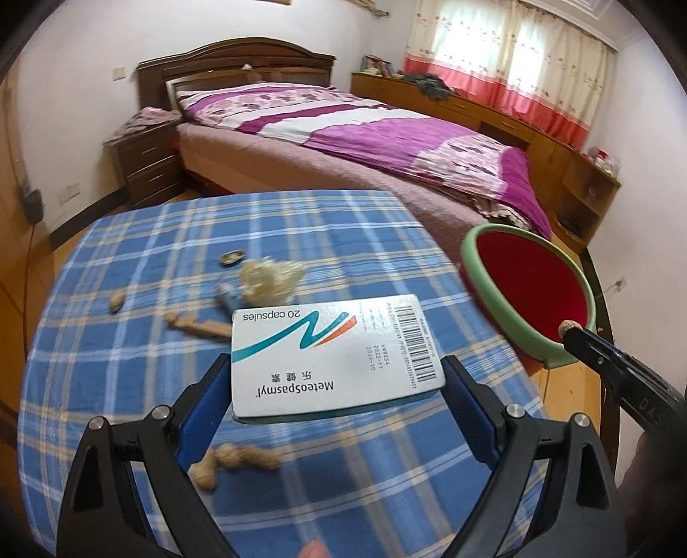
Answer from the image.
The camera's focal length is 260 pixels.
Distance from camera to the spot at (439, 111) minus distance to the spot at (269, 349): what is it in meters? Round it. Just the number.
2.25
Next, the distance between the spot at (337, 383) and the spot at (419, 77). Measure in meters. Round it. Just the number.
3.43
I'd like the distance from the camera to the spot at (466, 119). Measure in meters. Round it. Just the number.
2.24
